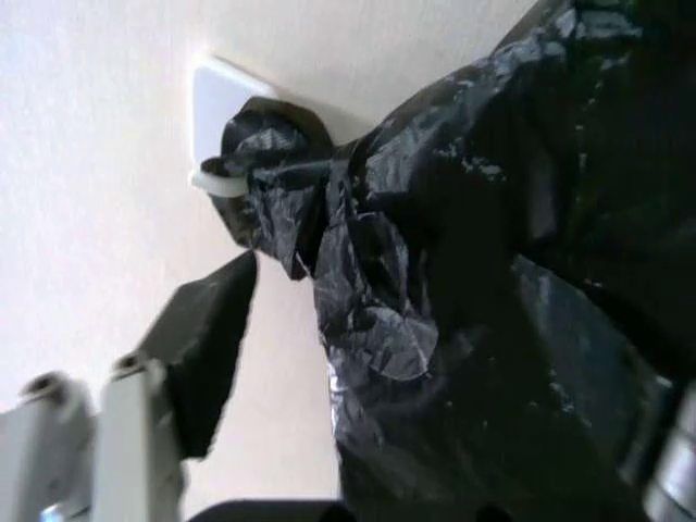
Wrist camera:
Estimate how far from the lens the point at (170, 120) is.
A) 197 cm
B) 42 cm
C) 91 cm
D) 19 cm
D
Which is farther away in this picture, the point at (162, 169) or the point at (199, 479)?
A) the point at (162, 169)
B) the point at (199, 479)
B
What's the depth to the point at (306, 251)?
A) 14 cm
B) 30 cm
A
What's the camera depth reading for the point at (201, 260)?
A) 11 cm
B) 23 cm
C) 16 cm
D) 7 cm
B
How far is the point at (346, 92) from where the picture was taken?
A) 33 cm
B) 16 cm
B
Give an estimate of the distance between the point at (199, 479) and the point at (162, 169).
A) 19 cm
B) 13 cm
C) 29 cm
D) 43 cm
C
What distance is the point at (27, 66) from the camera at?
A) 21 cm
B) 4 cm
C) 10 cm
A
